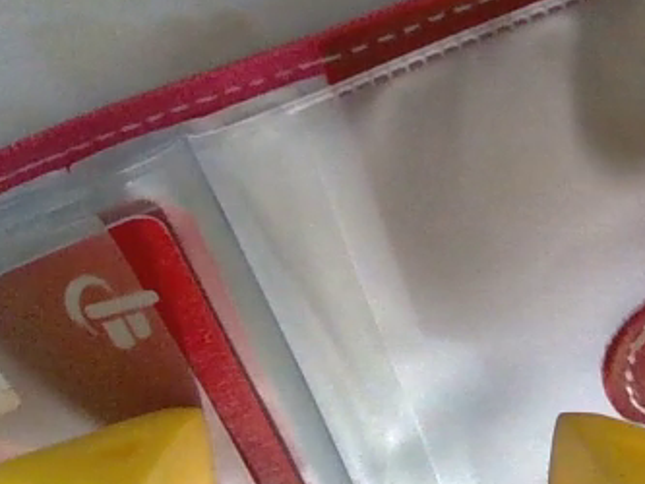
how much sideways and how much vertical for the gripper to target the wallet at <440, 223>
right: 0.008 metres / up: 0.021 metres
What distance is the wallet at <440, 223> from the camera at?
roughly 0.102 metres
